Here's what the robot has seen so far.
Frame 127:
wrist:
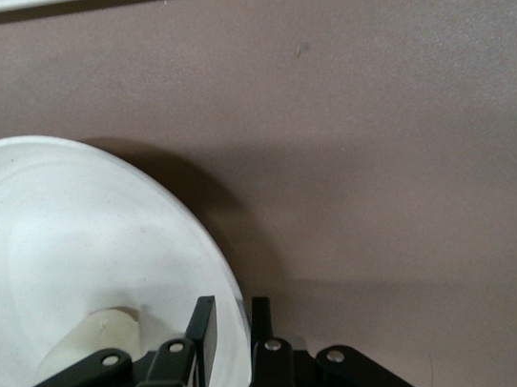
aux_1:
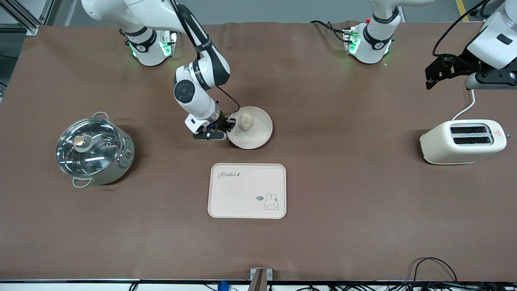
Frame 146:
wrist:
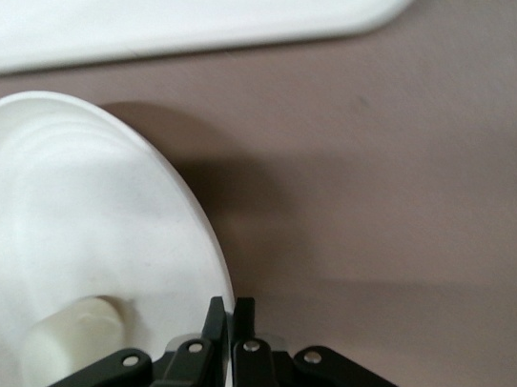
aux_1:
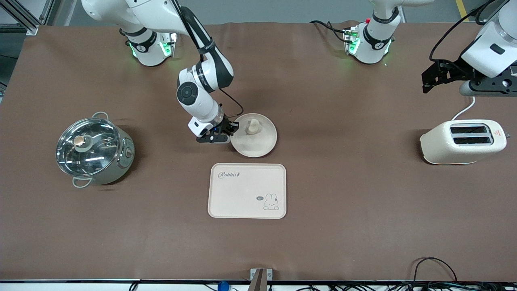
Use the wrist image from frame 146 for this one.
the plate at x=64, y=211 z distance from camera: 19.4 cm
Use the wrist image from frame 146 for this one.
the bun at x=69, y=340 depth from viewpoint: 18.5 cm
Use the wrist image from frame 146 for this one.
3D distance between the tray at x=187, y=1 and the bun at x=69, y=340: 17.6 cm
